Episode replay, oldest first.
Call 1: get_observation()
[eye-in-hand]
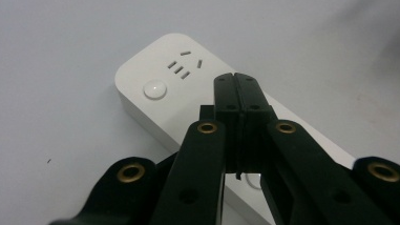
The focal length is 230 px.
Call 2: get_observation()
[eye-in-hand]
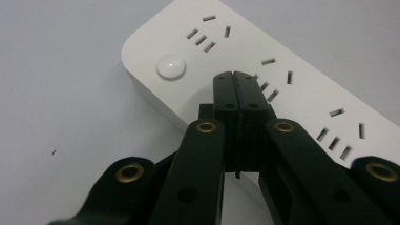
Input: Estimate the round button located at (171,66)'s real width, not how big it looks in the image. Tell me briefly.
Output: Around 0.6 inches across.
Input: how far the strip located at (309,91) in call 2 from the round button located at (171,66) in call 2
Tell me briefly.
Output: Approximately 2.8 inches.
